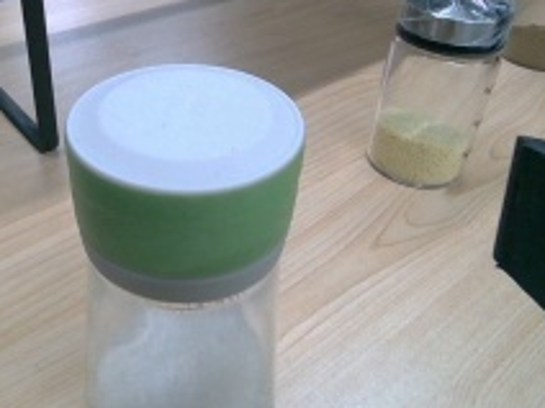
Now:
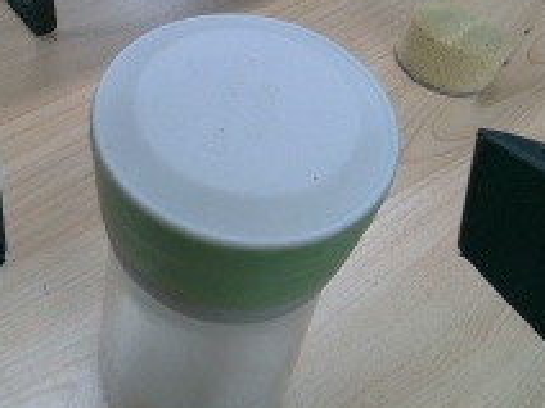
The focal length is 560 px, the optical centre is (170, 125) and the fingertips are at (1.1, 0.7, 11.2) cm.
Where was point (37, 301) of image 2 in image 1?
[29, 378]
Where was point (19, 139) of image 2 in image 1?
[19, 237]
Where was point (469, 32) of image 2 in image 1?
[426, 128]
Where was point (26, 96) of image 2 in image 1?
[28, 201]
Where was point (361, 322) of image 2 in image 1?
[347, 389]
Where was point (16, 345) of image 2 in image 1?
out of view
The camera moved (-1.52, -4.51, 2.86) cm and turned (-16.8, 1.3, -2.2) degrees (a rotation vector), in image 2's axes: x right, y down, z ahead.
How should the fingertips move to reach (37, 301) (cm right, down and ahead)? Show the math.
In image 1: (29, 378)
Lens distortion: small
With the camera's turn undone = (29, 378) rotated by (16.8, -1.3, 2.2) degrees = (21, 195)
Shift in y = 195 − 301 = -106 px
Pixels from centre = 195 − 125 = 70 px
Depth = (focal length × move down − pixels from centre × move ahead) / shift = (560 × (-4.51) − 70 × 2.86) / (-106) = (-2525.6 − 200.2) / (-106) = -2725.8 / (-106) = 25.7 cm
Right of the camera = (x − centre x) × depth / focal length = (37 − 170) × 25.7 / 560 = -6.1 cm
Down from the camera = (y − centre y) × depth / focal length = (301 − 125) × 25.7 / 560 = 8.1 cm
Offset = (right, down, depth) − fingertips = (-6.1, 8.1, 25.7) − (1.1, 0.7, 11.2) = (-7.2, 7.4, 14.5) cm
Between the fingers? no
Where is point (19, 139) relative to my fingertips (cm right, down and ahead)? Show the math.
In image 1: (19, 237)
Lens distortion: small
With the camera's turn undone = (19, 237) rotated by (16.8, -1.3, 2.2) degrees = (6, 65)
Shift in y = 65 − 139 = -74 px
Pixels from centre = 65 − 125 = -60 px
Depth = (focal length × move down − pixels from centre × move ahead) / shift = (560 × (-4.51) − (-60) × 2.86) / (-74) = (-2525.6 − (-171.6)) / (-74) = -2354 / (-74) = 31.8 cm
Right of the camera = (x − centre x) × depth / focal length = (19 − 170) × 31.8 / 560 = -8.6 cm
Down from the camera = (y − centre y) × depth / focal length = (139 − 125) × 31.8 / 560 = 0.8 cm
Offset = (right, down, depth) − fingertips = (-8.6, 0.8, 31.8) − (1.1, 0.7, 11.2) = (-9.7, 0.1, 20.6) cm
Between the fingers? no
